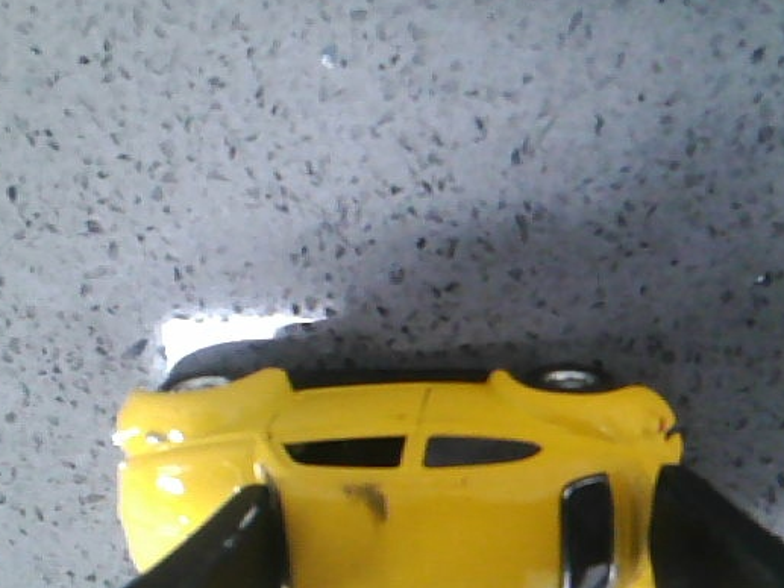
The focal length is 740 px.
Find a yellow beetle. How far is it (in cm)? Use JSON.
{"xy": [467, 511], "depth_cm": 10.8}
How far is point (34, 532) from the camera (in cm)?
15.8
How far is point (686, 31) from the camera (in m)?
0.129
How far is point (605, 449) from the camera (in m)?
0.116
